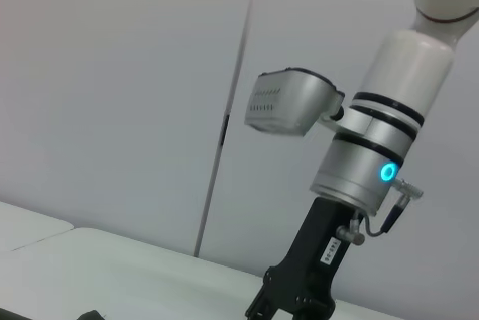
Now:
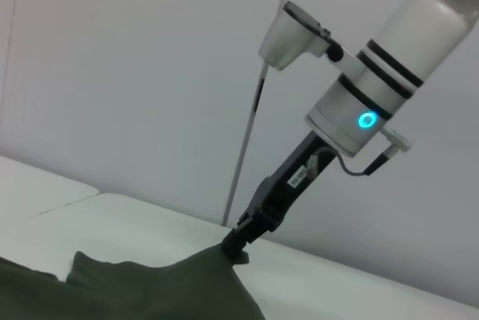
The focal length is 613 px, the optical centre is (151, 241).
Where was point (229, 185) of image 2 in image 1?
[199, 216]
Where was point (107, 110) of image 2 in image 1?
[79, 147]
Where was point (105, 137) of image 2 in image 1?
[78, 173]
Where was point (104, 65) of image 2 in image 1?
[75, 104]
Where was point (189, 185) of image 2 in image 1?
[160, 217]
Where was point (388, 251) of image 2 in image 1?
[354, 277]
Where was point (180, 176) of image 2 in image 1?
[151, 209]
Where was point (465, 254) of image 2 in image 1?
[427, 278]
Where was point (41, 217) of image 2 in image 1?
[15, 253]
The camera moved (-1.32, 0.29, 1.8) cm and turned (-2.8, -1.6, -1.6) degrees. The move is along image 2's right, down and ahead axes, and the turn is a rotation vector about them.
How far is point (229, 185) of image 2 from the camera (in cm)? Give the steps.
Same point in image 1: (199, 216)
Lens distortion: small
With the camera's turn undone = (199, 216) rotated by (2.8, 1.6, 1.6) degrees = (218, 187)
Shift in x = 218 - 229 = -11 px
Pixels from centre = 218 - 151 = 67 px
Depth = (focal length × move right - pixels from centre × move ahead) / shift = (613 × (-1.32) - 67 × 1.8) / (-11) = (-809.16 - 120.6) / (-11) = -929.76 / (-11) = 84.5 cm
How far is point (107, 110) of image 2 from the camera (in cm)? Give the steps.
Same point in image 1: (79, 147)
Lens distortion: small
With the camera's turn undone = (79, 147) rotated by (2.8, 1.6, 1.6) degrees = (99, 115)
Shift in x = 99 - 107 = -8 px, too small to triangulate
Depth ≈ 88.6 cm
